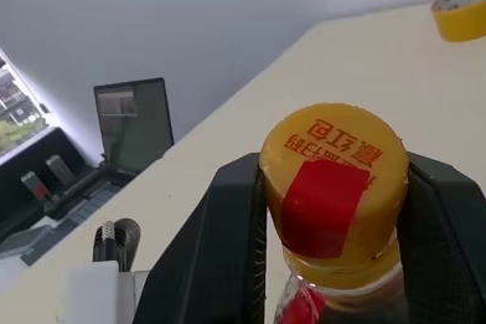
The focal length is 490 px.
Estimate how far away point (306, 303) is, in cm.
10.5
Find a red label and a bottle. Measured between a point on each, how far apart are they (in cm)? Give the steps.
Red label: pixel (326, 189), depth: about 8.2 cm
Bottle: pixel (331, 160), depth: about 8.6 cm
Gap in the image plane: about 0.5 cm
Depth gap = 8.6 - 8.2 = 0.4 cm
Total distance = sqrt(gap in the image plane^2 + depth gap^2) = sqrt(0.5^2 + 0.4^2) = 0.6 cm
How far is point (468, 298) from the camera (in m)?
0.063
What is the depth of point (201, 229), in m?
0.071
